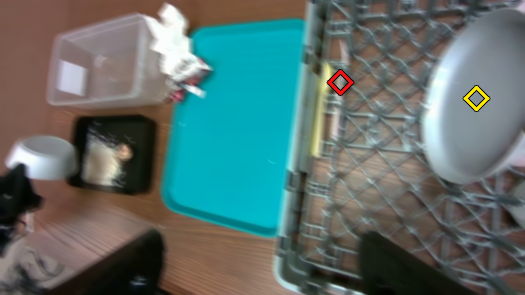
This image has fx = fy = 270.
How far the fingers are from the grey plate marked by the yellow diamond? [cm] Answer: The fingertips are 33.8cm from the grey plate marked by the yellow diamond.
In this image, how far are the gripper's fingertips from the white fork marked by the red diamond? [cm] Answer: Roughly 38.2cm.
